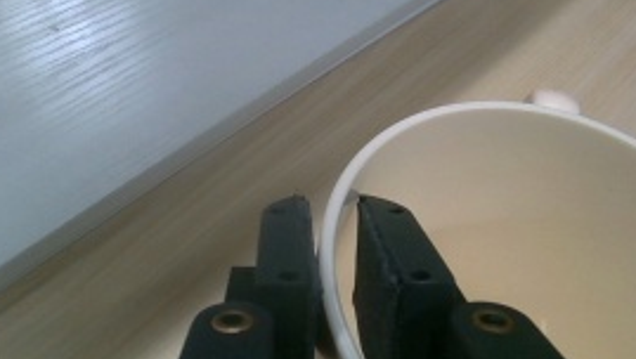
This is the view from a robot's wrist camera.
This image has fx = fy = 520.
i need the depth for the mug at pixel (537, 279)
Options: 6.9 inches | 9.9 inches
6.9 inches
How far does the surface at (481, 60) lie from the point of view of this shot?
Options: 6.1 inches | 10.8 inches
10.8 inches
how far the mug at pixel (537, 279) from the surface at (507, 60)
Options: 5.6 inches | 3.2 inches | 9.7 inches | 16.7 inches
5.6 inches
Depth-wise, which is further back, the surface at (466, 123) or the surface at (414, 98)?
Options: the surface at (414, 98) | the surface at (466, 123)
the surface at (414, 98)
What depth would a depth sensor at the camera report for the surface at (69, 320)?
Options: 10.6 inches | 6.4 inches | 3.9 inches
6.4 inches
